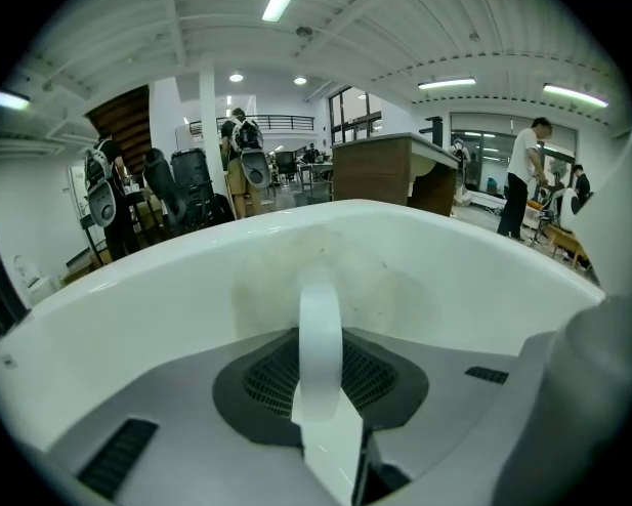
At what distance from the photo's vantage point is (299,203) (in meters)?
2.453

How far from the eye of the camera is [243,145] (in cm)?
143.8

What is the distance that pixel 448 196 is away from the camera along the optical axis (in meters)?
0.864

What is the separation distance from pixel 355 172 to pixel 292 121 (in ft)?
28.880

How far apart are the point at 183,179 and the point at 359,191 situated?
263.1cm

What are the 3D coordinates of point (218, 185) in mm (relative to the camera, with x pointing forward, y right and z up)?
(1916, -1405, 977)

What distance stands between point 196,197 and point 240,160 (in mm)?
1174

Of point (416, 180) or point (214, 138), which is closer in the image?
point (416, 180)

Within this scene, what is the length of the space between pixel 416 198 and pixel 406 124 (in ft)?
15.924

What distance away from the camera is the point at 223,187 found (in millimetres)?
1963

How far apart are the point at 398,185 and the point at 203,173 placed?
2776mm

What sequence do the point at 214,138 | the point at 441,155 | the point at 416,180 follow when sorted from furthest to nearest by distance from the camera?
1. the point at 214,138
2. the point at 416,180
3. the point at 441,155

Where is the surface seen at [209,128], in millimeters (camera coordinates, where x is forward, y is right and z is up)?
(1526, -1460, 1727)

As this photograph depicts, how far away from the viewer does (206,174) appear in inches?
80.04

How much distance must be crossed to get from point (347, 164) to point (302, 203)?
1.822 meters

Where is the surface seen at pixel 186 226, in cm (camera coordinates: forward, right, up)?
(135.9, -138.2, 28.3)

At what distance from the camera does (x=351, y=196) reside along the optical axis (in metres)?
0.767

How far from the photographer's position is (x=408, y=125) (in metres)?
3.598

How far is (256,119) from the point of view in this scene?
5797mm

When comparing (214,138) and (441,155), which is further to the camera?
(214,138)

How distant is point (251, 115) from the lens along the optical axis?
5.613m

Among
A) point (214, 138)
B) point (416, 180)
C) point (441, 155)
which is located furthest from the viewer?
point (214, 138)
